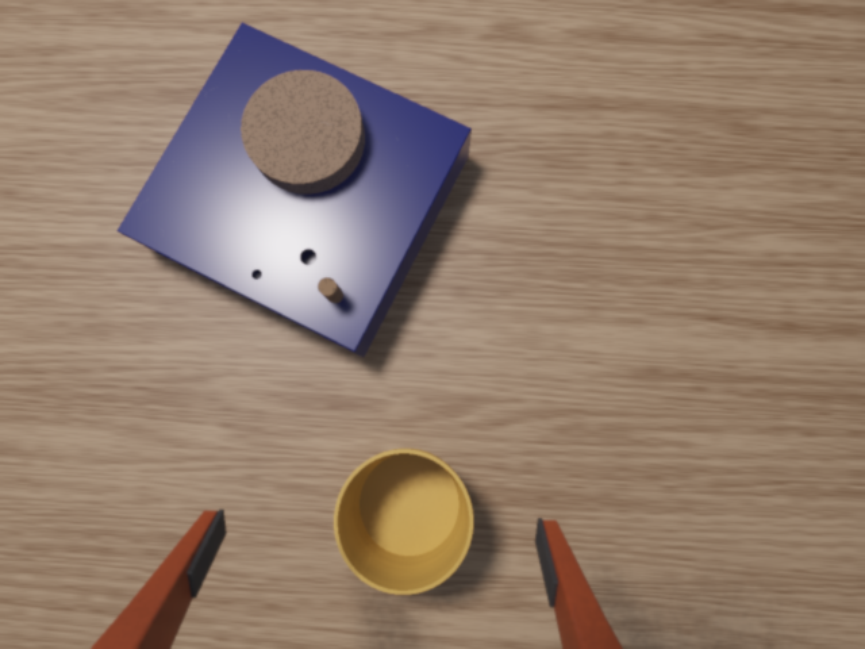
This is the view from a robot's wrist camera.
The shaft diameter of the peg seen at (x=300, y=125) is 4.8 cm.
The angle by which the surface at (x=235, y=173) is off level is 0 deg.
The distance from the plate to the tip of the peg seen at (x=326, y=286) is 1.6 cm.
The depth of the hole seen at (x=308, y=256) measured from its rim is 0.8 cm.
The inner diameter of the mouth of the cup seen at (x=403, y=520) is 4.7 cm.
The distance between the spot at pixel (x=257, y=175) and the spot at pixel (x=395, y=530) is 15.8 cm.
